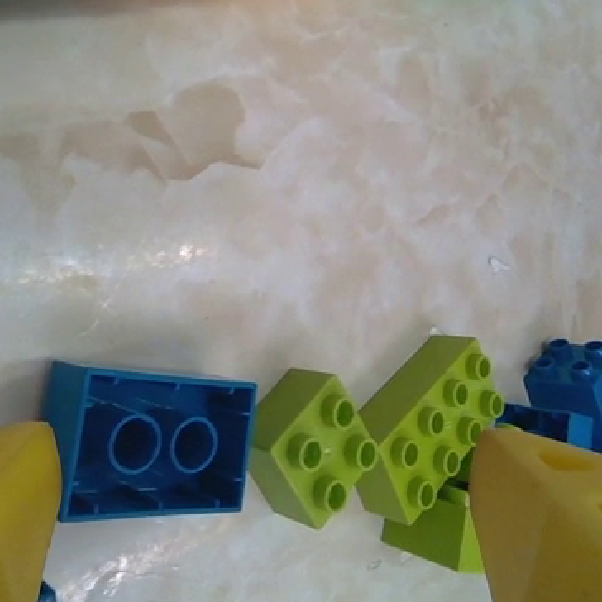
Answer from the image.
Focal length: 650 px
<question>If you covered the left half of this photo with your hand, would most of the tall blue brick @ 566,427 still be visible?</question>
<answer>yes</answer>
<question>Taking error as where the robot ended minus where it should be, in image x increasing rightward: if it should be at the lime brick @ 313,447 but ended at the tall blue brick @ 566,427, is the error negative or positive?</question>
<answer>positive</answer>
